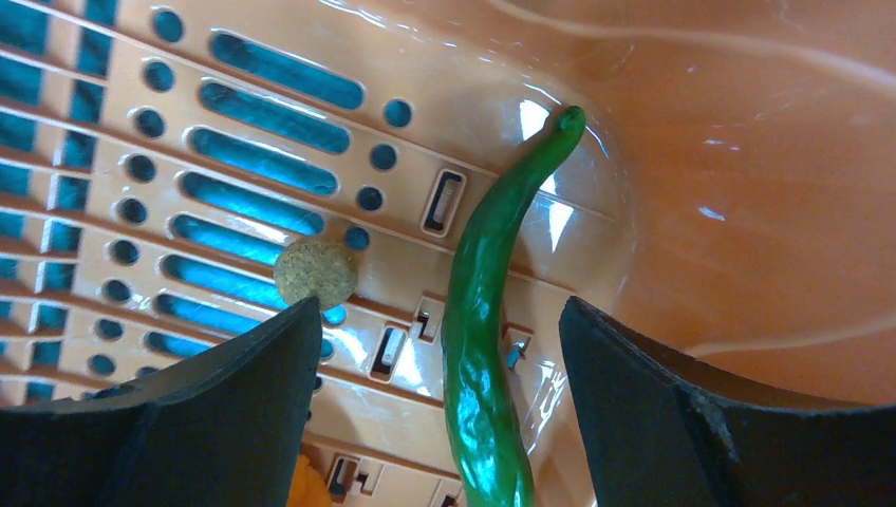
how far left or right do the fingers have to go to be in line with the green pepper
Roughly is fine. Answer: right: 14 millimeters
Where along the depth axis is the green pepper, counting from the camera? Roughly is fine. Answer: 160 millimeters
